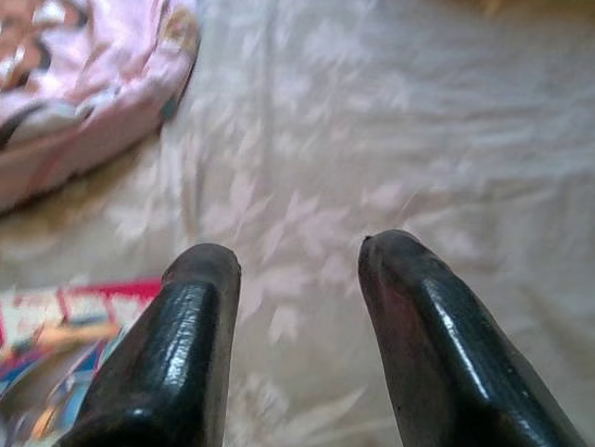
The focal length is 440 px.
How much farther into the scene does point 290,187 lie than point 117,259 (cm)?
roughly 5.4 cm
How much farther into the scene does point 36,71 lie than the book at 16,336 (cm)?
roughly 14.7 cm
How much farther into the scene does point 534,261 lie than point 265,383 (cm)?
roughly 7.0 cm
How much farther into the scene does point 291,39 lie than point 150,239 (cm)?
roughly 17.2 cm
